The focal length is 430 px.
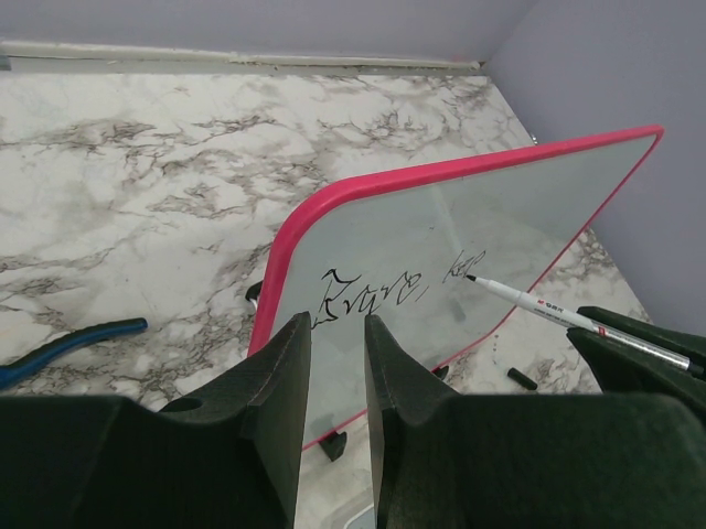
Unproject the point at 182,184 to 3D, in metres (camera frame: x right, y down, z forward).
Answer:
(-0.174, -0.085, 0.431)

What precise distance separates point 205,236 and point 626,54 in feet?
2.398

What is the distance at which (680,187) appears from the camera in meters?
0.691

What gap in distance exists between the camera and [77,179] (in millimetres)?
384

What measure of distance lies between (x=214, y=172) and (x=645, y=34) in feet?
2.303

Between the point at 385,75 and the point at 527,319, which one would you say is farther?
the point at 385,75

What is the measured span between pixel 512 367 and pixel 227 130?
43.8 centimetres

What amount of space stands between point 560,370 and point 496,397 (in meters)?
0.612

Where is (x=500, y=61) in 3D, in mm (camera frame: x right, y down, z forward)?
(291, -424, 869)

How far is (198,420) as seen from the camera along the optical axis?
6.3cm

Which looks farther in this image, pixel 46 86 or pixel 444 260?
pixel 46 86

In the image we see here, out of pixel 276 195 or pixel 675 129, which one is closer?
pixel 276 195

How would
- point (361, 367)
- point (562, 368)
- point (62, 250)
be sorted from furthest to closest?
point (562, 368), point (62, 250), point (361, 367)

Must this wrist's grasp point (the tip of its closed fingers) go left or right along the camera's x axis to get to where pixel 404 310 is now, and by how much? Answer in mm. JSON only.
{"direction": "right", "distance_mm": 35}

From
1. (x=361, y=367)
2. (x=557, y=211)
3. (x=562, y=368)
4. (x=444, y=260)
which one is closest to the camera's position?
(x=444, y=260)

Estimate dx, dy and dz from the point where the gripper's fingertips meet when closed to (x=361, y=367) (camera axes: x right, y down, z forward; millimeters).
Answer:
(10, 45, 134)

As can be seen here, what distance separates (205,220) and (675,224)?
0.735 m

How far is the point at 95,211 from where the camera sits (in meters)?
0.380

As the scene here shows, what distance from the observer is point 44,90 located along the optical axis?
0.407 meters

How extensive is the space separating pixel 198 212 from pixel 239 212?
4.2 centimetres

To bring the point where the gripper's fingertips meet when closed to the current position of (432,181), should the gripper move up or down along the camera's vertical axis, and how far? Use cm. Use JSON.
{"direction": "up", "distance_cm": 5.3}

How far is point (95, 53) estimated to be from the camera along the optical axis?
44.6 cm

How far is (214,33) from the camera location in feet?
1.681

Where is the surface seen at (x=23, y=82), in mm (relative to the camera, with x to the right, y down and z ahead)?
(-313, -177, 402)

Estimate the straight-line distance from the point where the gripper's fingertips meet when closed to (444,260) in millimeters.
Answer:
104

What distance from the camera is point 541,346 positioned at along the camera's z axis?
57.6cm

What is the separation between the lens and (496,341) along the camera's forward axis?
0.543m
